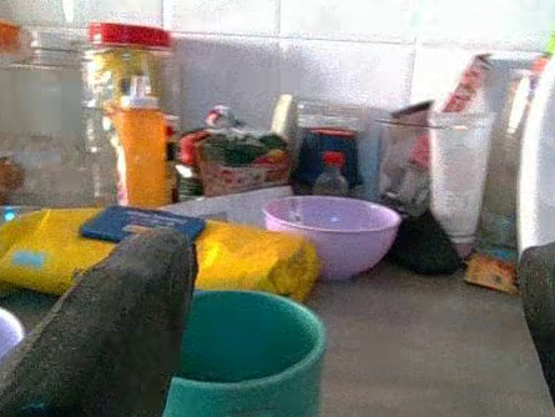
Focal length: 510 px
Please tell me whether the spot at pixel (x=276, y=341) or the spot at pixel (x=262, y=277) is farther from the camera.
The spot at pixel (x=262, y=277) is further.
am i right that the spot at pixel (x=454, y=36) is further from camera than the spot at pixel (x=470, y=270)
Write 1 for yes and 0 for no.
1
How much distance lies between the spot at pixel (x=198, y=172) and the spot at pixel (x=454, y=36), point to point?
Somewhere around 31.5cm.
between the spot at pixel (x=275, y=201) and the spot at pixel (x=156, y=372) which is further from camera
The spot at pixel (x=275, y=201), it's more distant.
